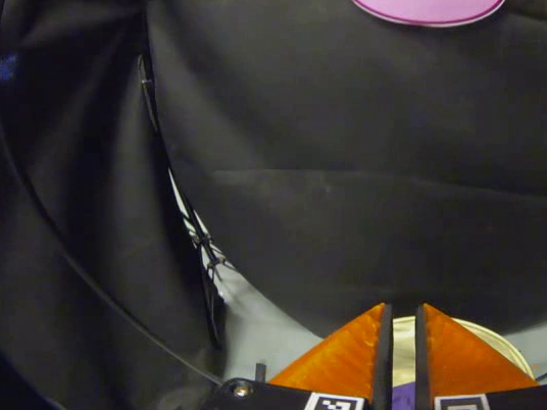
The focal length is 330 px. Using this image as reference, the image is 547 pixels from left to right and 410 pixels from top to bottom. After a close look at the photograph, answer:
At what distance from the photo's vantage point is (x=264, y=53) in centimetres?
46.8

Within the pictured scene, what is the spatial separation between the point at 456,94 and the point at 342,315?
2.307 ft

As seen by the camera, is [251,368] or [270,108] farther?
[251,368]

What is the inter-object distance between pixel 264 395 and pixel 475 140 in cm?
50.5

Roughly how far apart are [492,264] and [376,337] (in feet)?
2.086

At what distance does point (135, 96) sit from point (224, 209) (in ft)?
1.054

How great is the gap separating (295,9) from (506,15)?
0.314 meters

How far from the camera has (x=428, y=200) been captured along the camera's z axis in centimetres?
52.8

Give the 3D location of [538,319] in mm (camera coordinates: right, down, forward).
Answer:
(713, 426, 667)

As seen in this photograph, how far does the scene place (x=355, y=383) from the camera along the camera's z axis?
0.302 feet

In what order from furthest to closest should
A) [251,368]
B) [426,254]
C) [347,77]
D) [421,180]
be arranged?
[251,368], [426,254], [421,180], [347,77]

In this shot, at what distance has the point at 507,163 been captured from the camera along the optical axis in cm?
43.0

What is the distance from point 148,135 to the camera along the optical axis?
61.3cm

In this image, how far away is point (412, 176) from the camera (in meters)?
0.509

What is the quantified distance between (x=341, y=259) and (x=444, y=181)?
0.996 ft

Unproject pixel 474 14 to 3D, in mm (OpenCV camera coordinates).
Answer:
(251, -303, 313)

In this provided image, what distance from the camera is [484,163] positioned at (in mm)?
448

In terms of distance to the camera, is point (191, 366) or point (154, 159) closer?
point (191, 366)

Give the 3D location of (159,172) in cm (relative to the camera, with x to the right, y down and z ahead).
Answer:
(-24.5, -6.6, 65.9)

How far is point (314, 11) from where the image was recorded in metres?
0.401

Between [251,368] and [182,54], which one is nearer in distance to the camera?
[182,54]

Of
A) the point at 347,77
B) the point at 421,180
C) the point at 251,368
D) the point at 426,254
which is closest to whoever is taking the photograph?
the point at 347,77

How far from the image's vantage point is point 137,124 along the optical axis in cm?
58.5
